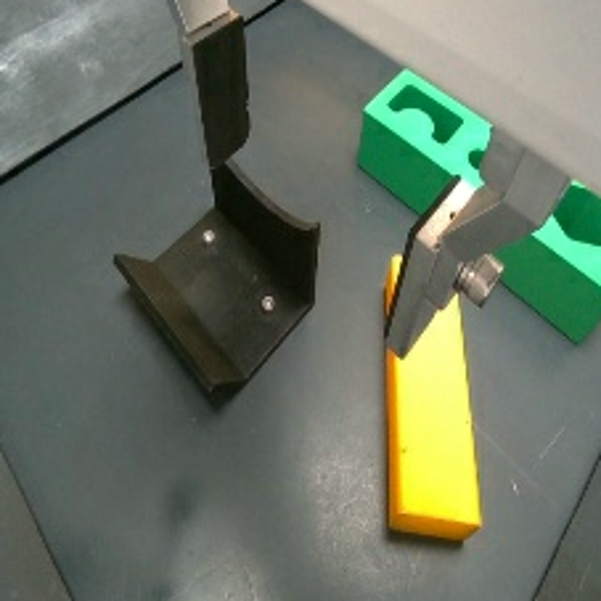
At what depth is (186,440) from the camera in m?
0.29

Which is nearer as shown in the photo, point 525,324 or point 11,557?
point 11,557

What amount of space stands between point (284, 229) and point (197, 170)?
0.15 m

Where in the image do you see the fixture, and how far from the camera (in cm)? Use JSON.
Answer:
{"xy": [223, 292], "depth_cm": 33.9}

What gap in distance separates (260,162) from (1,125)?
0.25 m

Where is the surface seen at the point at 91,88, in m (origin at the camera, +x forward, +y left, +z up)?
(0.430, 0.222, 0.169)

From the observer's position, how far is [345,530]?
0.27 meters

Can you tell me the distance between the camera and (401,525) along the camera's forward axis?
10.23 inches

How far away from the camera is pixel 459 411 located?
273 millimetres

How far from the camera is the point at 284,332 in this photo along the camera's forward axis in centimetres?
32.5

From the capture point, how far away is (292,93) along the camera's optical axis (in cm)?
47.1

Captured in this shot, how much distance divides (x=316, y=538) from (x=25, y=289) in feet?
0.94

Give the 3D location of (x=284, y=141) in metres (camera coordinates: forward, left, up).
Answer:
(0.435, 0.017, 0.125)

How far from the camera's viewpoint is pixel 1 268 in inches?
13.84

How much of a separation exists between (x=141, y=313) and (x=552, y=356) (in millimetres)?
331

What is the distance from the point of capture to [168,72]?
1.574 ft

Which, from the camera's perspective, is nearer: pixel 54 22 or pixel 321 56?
pixel 54 22
